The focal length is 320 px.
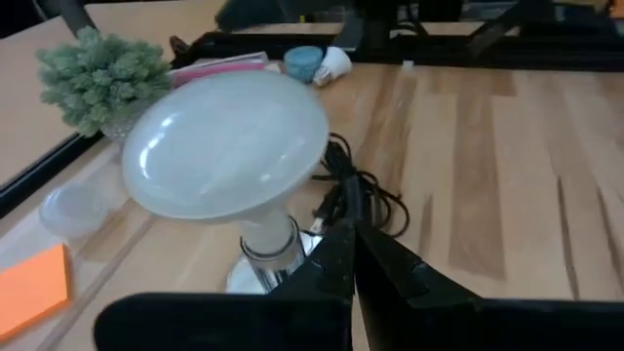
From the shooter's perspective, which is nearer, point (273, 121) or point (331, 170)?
point (273, 121)

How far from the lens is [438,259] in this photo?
10.52 inches

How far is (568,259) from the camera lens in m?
0.25

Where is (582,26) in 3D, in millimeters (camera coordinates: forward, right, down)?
(481, 412, -234)

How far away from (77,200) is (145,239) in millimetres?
84

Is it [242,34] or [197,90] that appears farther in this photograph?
[242,34]

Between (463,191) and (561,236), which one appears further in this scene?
(463,191)

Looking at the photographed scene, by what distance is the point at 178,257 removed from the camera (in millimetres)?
300

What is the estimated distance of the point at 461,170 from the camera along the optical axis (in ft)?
1.10

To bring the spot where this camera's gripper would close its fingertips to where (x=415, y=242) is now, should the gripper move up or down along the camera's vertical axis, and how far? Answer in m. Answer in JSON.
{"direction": "down", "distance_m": 0.038}

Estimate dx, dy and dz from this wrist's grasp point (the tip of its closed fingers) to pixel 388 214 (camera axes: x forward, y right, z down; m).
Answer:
(0.196, 0.061, 0.015)

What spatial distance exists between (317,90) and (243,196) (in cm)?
39.1

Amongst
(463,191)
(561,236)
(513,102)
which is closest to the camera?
(561,236)

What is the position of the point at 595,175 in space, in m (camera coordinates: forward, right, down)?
(0.309, 0.278, -0.003)

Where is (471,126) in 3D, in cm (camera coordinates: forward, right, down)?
(38.5, 19.2, -6.5)

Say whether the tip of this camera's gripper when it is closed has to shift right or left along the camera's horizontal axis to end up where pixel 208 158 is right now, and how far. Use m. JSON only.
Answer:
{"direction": "left", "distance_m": 0.056}

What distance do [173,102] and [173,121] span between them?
0.01 meters

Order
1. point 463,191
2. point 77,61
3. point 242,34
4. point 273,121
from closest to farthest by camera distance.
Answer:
point 273,121
point 463,191
point 77,61
point 242,34

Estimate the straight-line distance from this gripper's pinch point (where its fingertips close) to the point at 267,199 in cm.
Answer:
3.6

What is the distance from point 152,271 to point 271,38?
501 mm

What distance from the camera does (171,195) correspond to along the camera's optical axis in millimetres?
129

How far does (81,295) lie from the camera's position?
0.28 meters

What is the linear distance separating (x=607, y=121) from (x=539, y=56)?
146 mm

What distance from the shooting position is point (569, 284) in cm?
23.9

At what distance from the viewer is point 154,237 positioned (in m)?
0.32

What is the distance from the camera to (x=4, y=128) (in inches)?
21.36

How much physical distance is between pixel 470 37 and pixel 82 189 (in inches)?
21.73
